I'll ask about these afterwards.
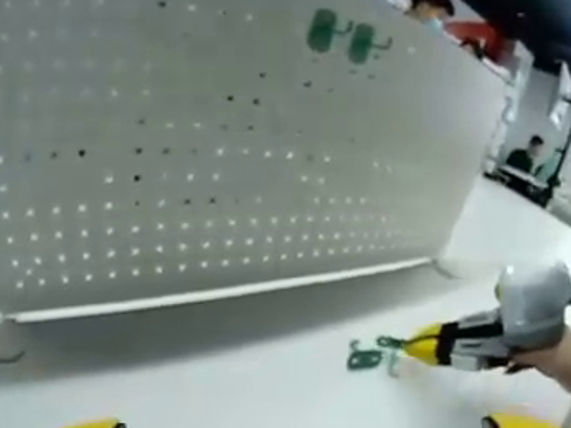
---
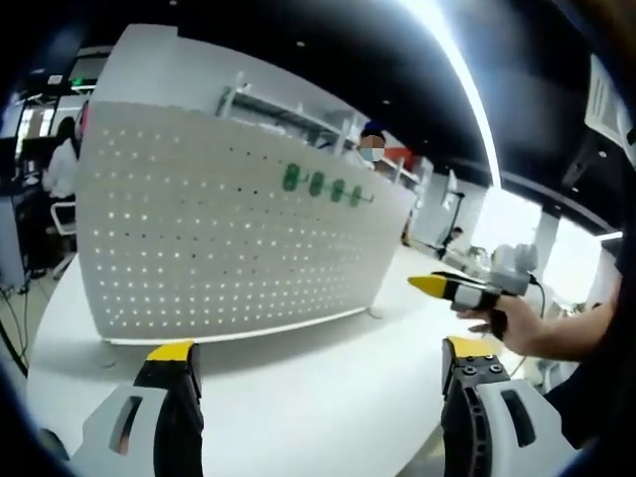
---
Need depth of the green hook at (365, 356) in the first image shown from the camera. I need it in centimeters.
35.1 centimetres

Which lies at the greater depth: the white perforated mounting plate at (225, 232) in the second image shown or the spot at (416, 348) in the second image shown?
the spot at (416, 348) in the second image shown

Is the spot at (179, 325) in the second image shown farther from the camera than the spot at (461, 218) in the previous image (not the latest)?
no

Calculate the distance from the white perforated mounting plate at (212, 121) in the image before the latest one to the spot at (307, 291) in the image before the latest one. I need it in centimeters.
26.3 centimetres

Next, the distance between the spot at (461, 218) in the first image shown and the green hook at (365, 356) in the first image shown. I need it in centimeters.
74.8 centimetres

